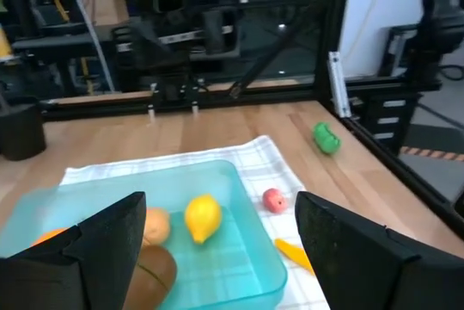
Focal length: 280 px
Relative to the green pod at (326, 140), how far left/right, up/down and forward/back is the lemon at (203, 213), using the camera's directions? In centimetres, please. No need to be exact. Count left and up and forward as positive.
[+21, -9, -15]

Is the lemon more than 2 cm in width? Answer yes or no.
yes

